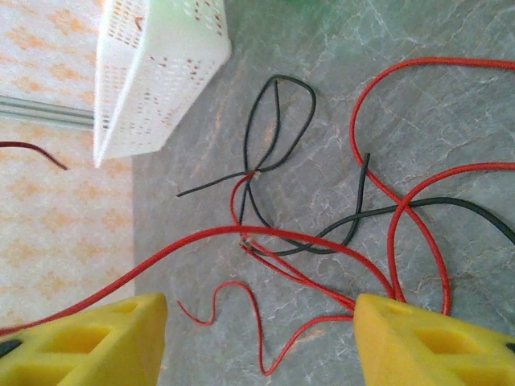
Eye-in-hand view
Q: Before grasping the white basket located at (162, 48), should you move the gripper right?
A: No.
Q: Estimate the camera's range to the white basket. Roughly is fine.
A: ~12 inches.
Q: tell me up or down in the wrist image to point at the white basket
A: Up.
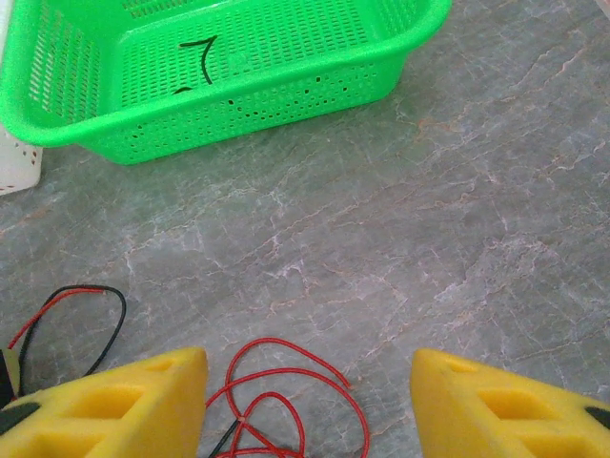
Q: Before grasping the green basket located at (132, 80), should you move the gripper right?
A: No.
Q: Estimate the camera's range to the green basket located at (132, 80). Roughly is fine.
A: ~16 inches.
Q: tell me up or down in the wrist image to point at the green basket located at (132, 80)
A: Up.
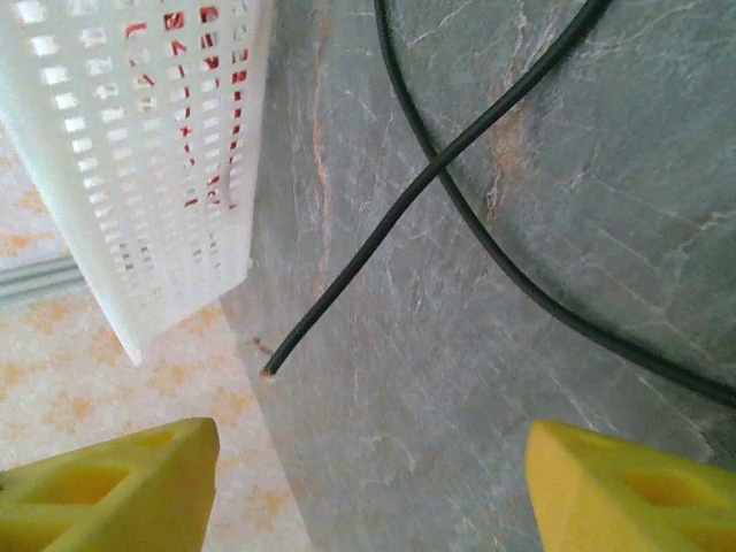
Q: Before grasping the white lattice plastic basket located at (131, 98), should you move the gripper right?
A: No.
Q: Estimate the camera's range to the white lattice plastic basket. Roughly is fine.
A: ~7 inches.
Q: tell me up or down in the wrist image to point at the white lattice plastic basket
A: Up.
